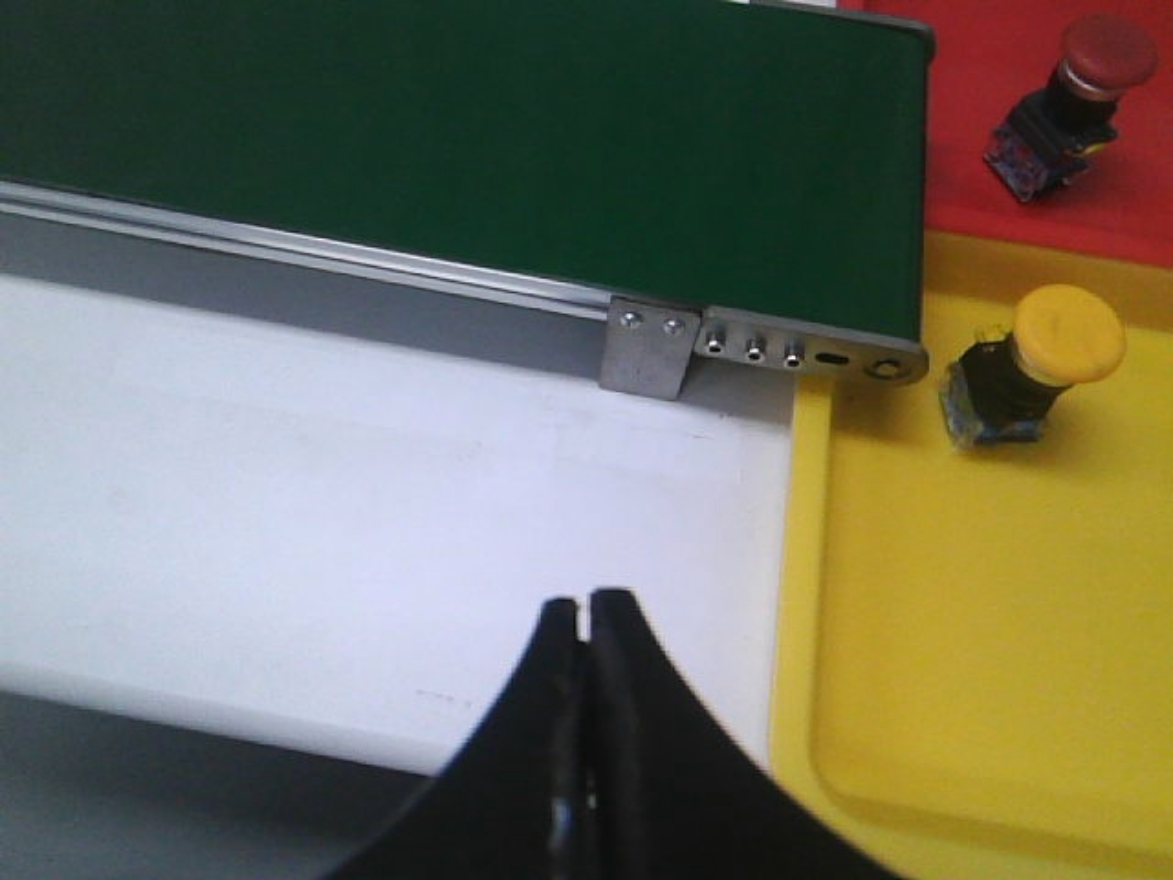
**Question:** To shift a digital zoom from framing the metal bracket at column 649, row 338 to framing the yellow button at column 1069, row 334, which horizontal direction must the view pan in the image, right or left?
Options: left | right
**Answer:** right

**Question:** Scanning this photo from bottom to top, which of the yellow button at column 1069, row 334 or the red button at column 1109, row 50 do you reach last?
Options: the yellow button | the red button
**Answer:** the red button

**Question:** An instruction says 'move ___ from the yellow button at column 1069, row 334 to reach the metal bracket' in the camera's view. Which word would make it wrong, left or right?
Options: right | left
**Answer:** right

